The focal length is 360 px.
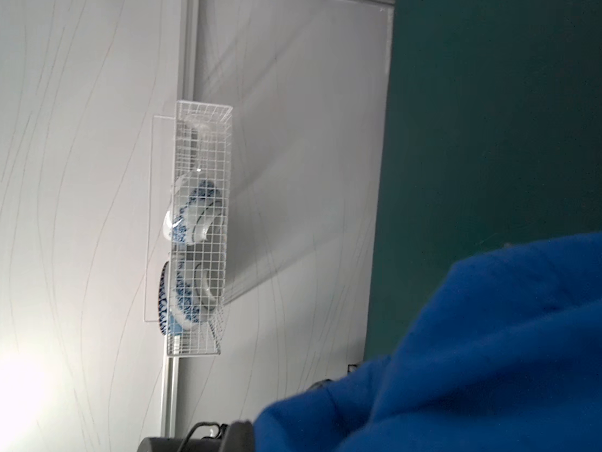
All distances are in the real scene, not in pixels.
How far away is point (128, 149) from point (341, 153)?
41.2 centimetres

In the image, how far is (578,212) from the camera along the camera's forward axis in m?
0.41

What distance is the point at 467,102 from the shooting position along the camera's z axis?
0.56 m

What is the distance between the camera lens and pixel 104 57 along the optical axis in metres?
0.59

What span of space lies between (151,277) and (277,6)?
0.53 metres

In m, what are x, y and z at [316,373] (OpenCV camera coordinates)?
(0.028, 0.292, 0.781)

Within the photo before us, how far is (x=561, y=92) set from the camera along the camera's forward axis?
438mm

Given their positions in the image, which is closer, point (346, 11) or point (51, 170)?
point (51, 170)

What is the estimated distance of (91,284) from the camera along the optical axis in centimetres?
61.4

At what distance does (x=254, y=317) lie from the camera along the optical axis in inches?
28.66

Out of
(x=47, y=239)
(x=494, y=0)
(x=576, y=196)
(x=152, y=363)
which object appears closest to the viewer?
(x=576, y=196)

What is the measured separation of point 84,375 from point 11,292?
0.19 metres

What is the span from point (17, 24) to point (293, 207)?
0.56m

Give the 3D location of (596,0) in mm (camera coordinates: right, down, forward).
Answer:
(287, -208, 415)

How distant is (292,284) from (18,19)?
64.8cm

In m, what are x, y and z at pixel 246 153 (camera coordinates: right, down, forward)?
(-0.109, -0.130, 0.696)

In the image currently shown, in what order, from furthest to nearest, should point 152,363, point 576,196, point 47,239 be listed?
point 152,363, point 47,239, point 576,196

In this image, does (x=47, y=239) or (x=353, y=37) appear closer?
(x=47, y=239)

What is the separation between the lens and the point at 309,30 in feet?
2.35

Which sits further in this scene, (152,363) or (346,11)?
(346,11)

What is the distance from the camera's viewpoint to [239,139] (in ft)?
2.26

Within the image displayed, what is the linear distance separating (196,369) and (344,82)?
603mm

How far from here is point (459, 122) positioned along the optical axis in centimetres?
57.0
